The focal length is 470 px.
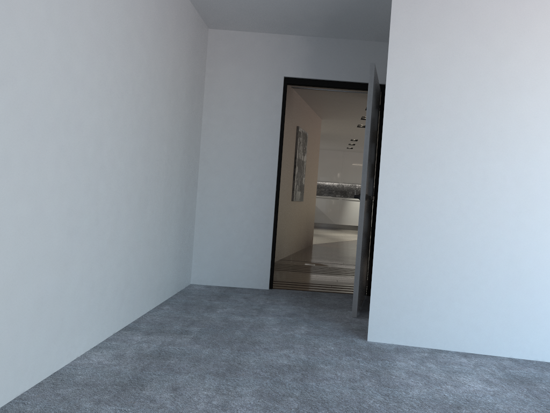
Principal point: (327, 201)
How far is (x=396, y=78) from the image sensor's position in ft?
10.3

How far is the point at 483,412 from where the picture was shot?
7.15ft

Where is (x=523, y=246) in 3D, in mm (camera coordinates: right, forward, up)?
(1254, 3017, -282)

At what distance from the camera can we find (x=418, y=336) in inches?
122

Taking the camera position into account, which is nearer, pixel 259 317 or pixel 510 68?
pixel 510 68

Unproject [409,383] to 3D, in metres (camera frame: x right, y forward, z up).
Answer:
(0.43, 2.47, -0.95)

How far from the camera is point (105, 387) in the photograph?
2148 millimetres

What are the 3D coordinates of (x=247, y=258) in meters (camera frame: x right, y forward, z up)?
(-0.78, 4.63, -0.56)

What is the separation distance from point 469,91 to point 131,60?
2136 mm

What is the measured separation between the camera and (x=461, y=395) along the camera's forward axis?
236 cm

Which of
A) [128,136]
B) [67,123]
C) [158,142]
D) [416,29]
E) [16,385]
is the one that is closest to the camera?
[16,385]

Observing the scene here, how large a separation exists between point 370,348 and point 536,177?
4.96 ft

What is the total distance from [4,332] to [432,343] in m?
2.36

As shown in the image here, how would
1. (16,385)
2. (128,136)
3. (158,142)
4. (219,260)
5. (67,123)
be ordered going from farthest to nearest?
(219,260) > (158,142) > (128,136) > (67,123) > (16,385)

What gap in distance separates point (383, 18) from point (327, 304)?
2.52m

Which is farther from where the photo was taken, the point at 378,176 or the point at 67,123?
the point at 378,176

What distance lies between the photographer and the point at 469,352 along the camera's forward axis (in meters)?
3.06

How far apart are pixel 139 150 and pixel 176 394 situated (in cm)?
166

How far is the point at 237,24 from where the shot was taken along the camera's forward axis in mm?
4440

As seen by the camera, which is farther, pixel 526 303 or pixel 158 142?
pixel 158 142

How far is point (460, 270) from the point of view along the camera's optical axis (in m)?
3.07

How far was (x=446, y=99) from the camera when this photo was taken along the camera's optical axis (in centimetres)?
309

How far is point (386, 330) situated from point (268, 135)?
91.5 inches
